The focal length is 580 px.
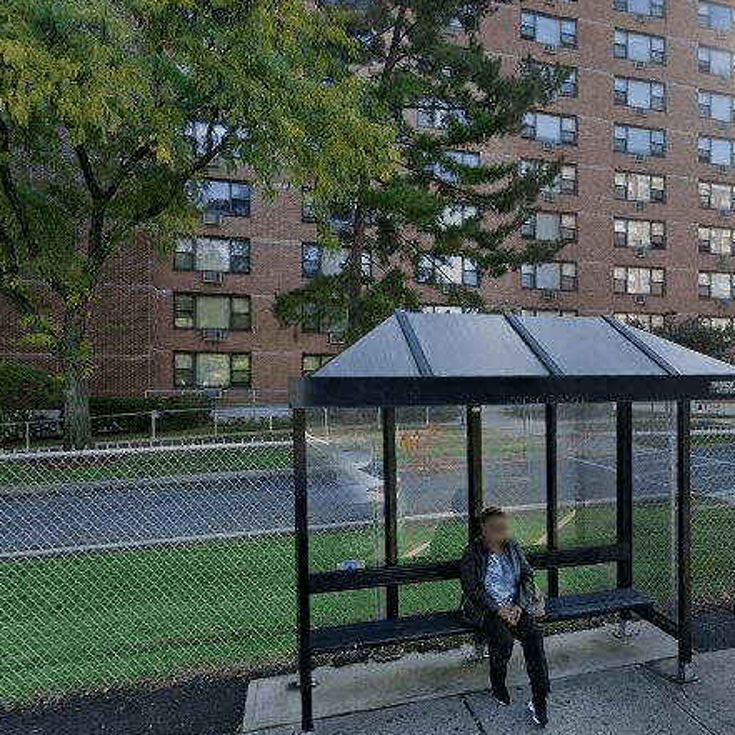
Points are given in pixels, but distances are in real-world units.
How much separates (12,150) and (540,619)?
57.0ft

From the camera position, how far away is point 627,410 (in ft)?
16.6

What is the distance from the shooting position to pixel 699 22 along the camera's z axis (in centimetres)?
3436

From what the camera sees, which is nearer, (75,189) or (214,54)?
(214,54)

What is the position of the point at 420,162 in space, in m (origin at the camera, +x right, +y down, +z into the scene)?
(1.66, -6.13, 17.64)

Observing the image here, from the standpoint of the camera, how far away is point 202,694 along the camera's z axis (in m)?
4.12

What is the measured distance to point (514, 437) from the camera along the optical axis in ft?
27.7

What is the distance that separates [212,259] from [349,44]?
17.1m

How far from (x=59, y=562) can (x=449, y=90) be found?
50.3ft

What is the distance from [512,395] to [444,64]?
16.3 m

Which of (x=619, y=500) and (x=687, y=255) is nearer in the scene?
(x=619, y=500)

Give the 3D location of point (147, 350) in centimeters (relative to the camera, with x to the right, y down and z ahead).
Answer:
(-988, -69, 2746)

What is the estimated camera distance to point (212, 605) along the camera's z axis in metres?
5.75

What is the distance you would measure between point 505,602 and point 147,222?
54.7ft

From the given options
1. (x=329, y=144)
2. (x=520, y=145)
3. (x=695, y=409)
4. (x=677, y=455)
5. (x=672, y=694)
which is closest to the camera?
(x=672, y=694)

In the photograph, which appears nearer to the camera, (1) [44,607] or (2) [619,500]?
(2) [619,500]

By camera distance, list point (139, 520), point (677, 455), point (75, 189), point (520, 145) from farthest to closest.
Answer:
point (520, 145)
point (75, 189)
point (139, 520)
point (677, 455)

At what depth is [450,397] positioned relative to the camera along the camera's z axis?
3472 millimetres

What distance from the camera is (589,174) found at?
32651 millimetres

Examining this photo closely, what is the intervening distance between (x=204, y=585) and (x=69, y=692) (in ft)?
6.99

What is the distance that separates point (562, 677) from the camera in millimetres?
4060

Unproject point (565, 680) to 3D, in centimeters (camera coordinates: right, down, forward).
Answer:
(145, 229, 402)

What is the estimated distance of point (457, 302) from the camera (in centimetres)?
1917
